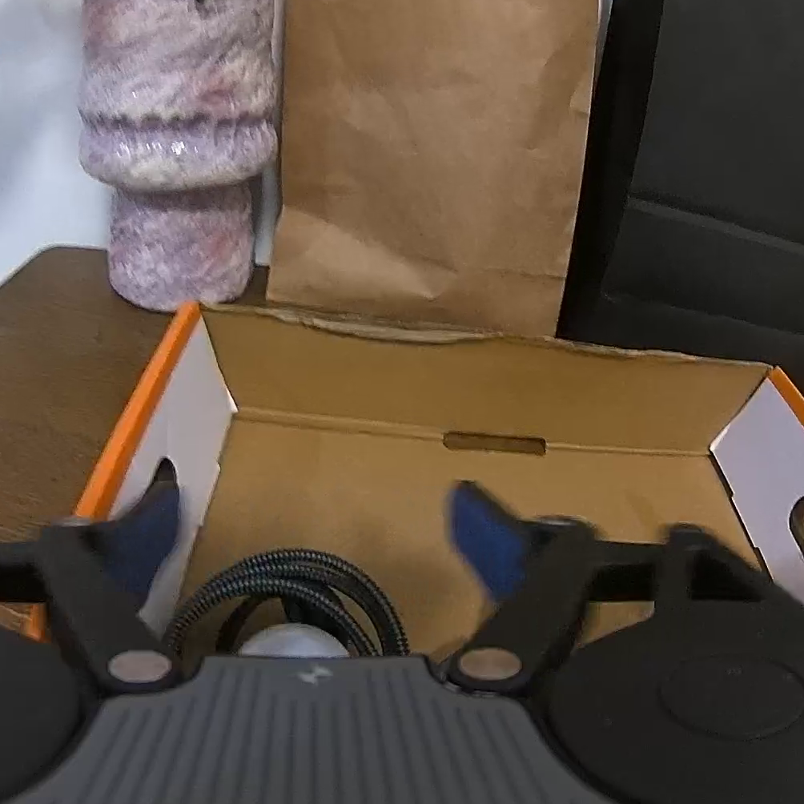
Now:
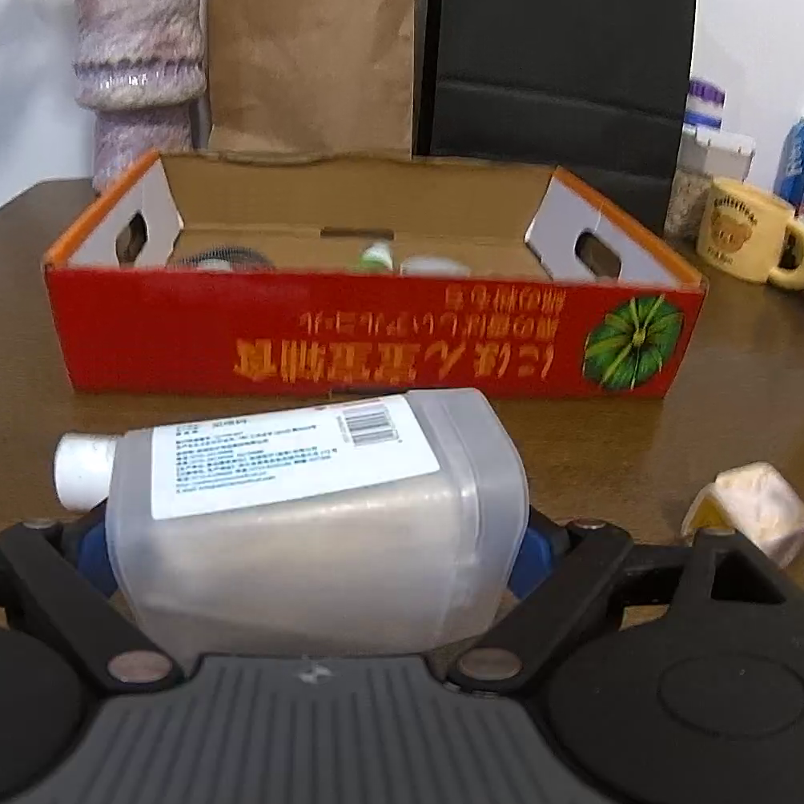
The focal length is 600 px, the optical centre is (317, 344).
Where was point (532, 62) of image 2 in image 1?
[751, 185]
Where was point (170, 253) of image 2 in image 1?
[214, 482]
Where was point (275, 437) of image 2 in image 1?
out of view
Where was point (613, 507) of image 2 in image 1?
out of view
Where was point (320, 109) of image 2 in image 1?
[445, 207]
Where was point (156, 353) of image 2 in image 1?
out of view
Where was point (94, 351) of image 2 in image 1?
out of view
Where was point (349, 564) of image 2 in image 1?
out of view
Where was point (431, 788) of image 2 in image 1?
on the gripper
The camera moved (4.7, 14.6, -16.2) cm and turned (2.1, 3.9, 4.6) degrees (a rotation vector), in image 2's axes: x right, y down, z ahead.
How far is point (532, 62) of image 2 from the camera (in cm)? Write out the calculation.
Match in image 1: (751, 185)
Lens distortion: too large to triangulate
Depth by eye ≈ 47.3 cm
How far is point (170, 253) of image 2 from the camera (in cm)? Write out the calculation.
Match in image 1: (214, 482)
Lens distortion: small
Corrected for the turn = (214, 482) rotated by (-2.1, -3.9, -4.6) degrees = (183, 517)
Parallax in y = 517 - 253 = 264 px
Pixels from centre = 517 - 344 = 173 px
Depth = (focal length · move down - pixels from centre · move ahead) / parallax = (600 · 14.6 - 173 · (-16.2)) / 264 = (8760 - (-2802.6)) / 264 = 11562.6 / 264 = 43.8 cm
